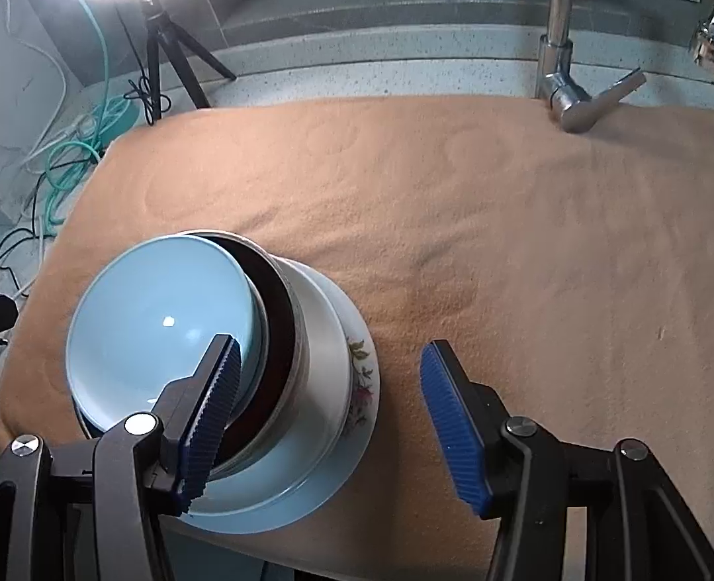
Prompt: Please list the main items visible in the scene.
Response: Stacked bowls and plates, faucet, tripod, cables, brown cloth, gripper jaws

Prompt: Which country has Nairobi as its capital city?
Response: Kenya

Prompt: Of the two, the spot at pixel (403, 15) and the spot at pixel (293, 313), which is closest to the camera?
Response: spot at pixel (293, 313)

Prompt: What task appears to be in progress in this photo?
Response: Stacking or unstacking dishes

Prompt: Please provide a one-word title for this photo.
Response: Dishes

